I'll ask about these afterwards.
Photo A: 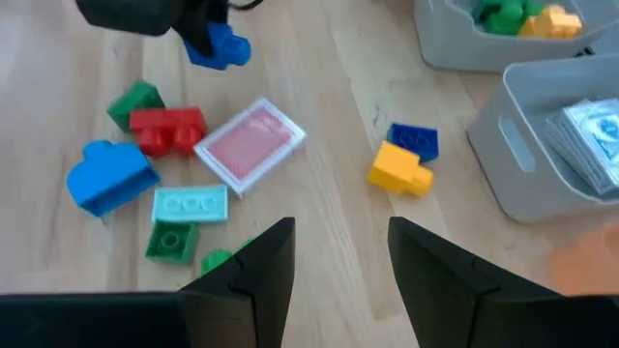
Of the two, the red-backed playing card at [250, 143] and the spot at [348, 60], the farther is the spot at [348, 60].
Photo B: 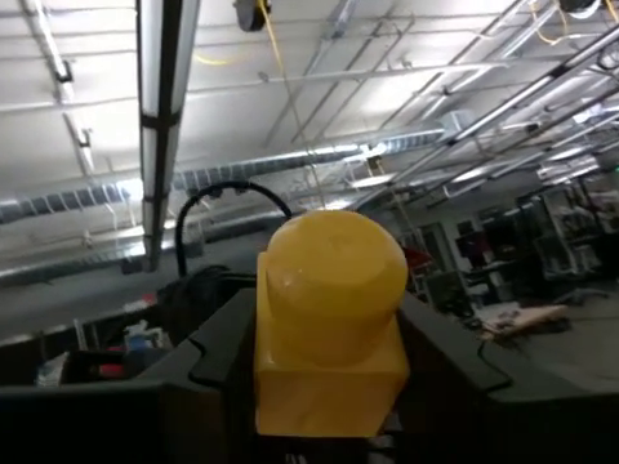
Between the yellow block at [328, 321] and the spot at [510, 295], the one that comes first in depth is the yellow block at [328, 321].
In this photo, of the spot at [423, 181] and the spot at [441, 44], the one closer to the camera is the spot at [441, 44].
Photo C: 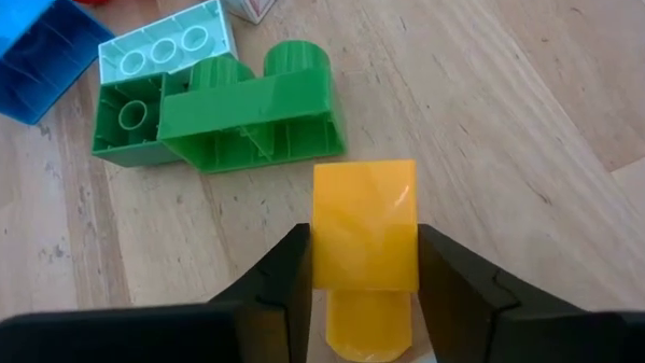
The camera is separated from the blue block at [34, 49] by 18 cm.
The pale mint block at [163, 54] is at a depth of 16 cm.
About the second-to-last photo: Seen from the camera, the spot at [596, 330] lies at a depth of 429 cm.
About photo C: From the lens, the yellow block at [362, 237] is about 10 cm away.
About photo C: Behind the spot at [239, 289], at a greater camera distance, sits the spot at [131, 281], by 8 cm.
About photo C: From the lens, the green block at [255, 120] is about 12 cm away.
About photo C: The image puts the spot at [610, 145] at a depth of 12 cm.
